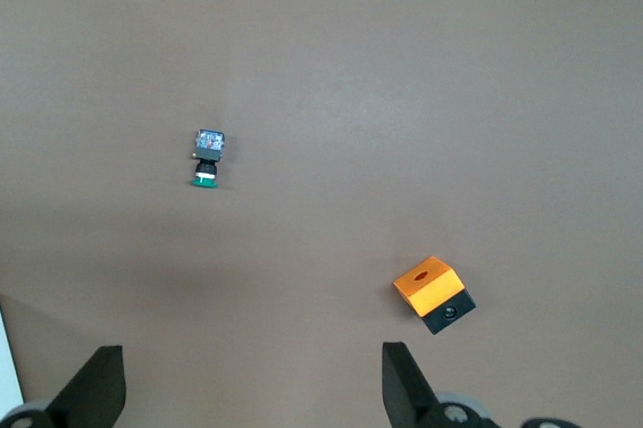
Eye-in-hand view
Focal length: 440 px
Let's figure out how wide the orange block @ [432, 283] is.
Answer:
about 2.9 in
